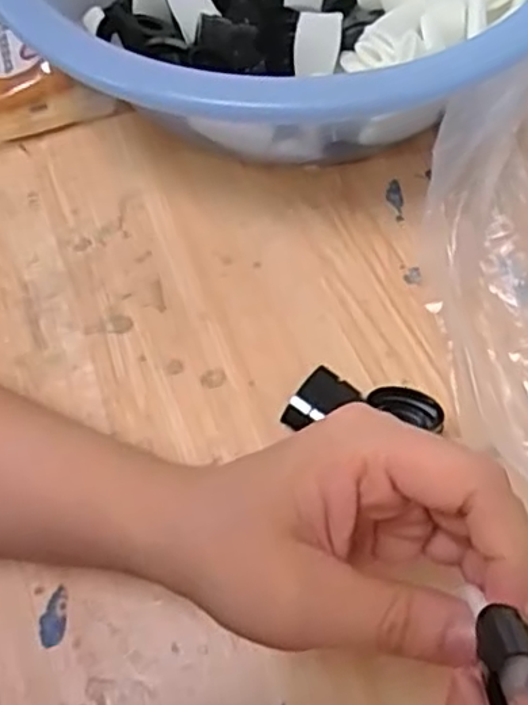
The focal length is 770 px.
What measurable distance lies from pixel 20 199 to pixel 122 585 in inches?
8.89

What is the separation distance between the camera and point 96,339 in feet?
1.35

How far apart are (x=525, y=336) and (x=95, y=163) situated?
268 millimetres

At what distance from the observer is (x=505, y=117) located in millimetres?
359

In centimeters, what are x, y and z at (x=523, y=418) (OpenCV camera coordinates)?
(12.1, 2.9, 35.0)

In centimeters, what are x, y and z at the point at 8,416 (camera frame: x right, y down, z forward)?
(-9.2, 2.1, 30.1)

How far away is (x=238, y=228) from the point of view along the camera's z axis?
426mm

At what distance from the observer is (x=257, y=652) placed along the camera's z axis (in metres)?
0.34

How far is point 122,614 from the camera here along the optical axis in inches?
13.79

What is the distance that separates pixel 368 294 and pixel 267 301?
54 mm

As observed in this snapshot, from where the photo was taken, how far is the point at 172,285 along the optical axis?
0.42 m

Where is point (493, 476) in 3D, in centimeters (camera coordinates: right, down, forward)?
(6.3, 3.2, 20.8)

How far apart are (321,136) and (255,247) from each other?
0.07m

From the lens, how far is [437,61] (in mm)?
326

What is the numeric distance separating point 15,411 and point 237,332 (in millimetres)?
131

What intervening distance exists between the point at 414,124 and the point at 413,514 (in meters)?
0.23

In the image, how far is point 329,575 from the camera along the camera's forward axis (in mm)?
217

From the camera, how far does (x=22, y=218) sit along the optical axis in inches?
17.63
